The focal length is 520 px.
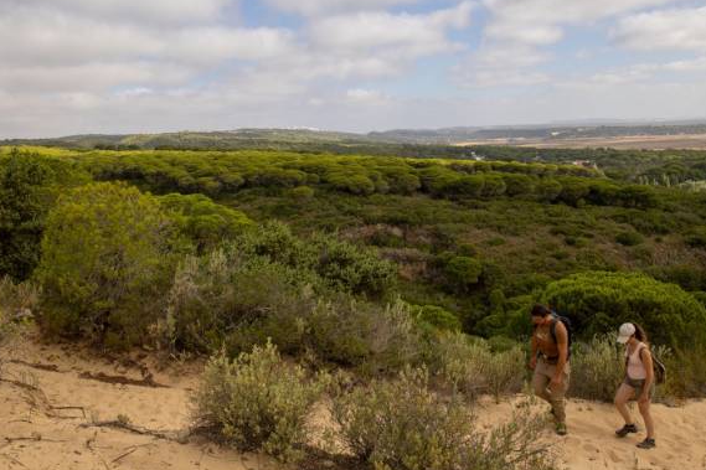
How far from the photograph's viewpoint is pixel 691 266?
22.1 m

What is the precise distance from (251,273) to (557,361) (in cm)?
447

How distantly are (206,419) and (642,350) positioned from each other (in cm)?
471

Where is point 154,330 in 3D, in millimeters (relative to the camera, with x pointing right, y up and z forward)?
(-2678, -1286, 6960)

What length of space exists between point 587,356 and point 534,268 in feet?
51.3

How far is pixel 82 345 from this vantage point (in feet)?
23.4

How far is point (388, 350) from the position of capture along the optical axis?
23.6 feet

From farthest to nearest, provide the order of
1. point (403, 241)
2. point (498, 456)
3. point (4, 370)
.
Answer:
point (403, 241) > point (4, 370) > point (498, 456)

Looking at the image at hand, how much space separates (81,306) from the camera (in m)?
6.97

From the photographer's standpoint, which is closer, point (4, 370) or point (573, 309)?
point (4, 370)

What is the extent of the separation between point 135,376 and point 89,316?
1272 mm

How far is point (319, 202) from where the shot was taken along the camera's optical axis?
1296 inches

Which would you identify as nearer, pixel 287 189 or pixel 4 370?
pixel 4 370

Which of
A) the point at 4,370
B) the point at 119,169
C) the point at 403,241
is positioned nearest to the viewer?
the point at 4,370

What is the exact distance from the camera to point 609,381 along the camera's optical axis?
6.98m

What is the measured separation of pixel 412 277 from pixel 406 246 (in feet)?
10.6

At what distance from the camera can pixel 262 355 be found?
191 inches

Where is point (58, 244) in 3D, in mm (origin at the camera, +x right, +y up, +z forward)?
(-4124, -138, 7198)

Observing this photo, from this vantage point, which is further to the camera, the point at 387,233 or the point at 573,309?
the point at 387,233

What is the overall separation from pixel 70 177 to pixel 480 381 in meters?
12.4

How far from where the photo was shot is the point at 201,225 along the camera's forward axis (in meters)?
16.2

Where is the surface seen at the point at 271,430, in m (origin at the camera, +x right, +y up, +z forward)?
(-0.67, -1.59, 4.21)

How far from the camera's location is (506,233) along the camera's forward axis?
89.3 feet
